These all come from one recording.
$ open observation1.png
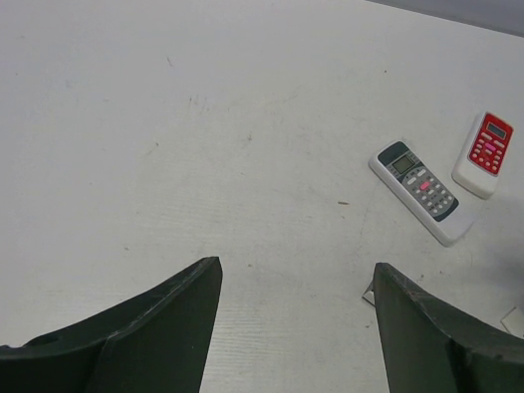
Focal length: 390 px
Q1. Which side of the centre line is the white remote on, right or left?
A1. right

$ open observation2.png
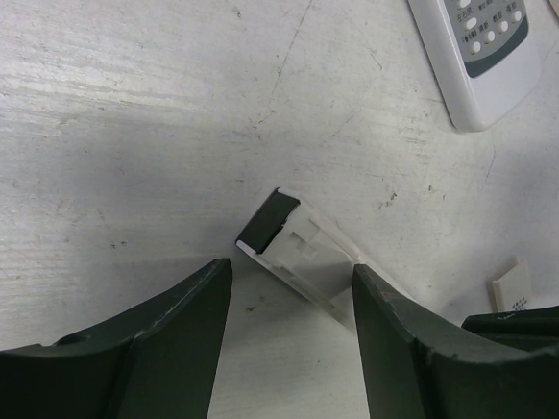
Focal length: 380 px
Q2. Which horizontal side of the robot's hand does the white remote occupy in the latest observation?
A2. right

